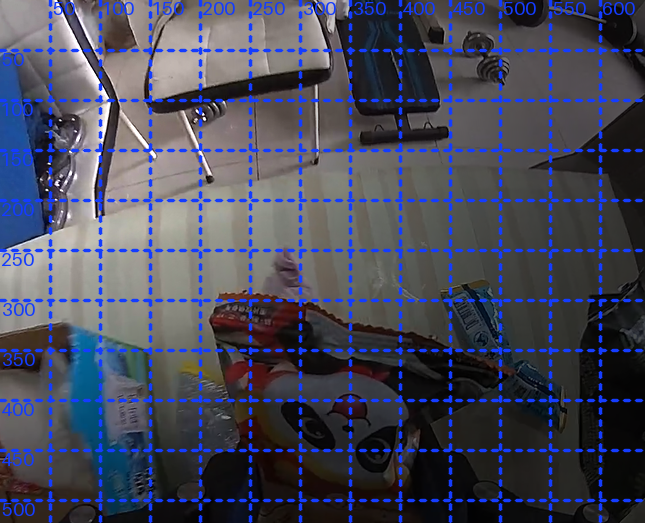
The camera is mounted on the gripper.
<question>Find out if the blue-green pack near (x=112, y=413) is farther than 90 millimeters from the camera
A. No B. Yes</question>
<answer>B</answer>
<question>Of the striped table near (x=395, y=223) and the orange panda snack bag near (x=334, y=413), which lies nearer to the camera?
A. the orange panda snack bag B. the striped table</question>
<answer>A</answer>
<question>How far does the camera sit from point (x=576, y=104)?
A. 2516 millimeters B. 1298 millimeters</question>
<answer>B</answer>
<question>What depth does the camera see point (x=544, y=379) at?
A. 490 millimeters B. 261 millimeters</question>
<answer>B</answer>
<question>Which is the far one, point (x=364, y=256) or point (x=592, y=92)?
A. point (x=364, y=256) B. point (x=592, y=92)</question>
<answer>B</answer>
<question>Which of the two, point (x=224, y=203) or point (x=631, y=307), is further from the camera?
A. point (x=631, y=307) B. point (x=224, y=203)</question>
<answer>B</answer>
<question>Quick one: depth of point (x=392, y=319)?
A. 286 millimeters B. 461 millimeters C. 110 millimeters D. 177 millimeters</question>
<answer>A</answer>
